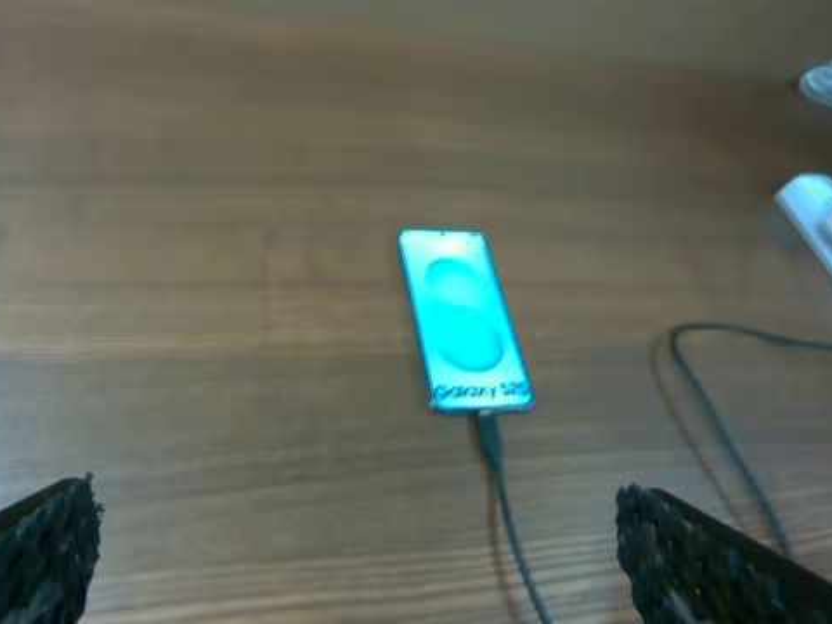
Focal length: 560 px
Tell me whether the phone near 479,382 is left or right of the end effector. Hmm, right.
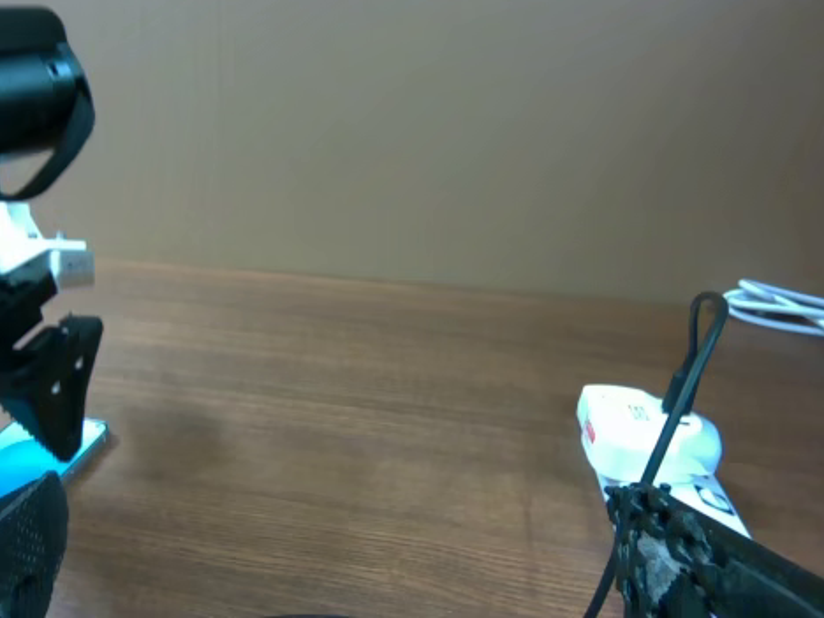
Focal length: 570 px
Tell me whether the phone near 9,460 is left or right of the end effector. Hmm, left.
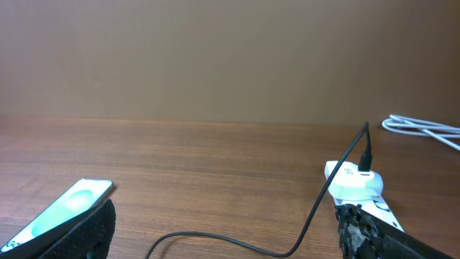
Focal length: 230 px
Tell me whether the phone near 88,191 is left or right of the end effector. Hmm, left.
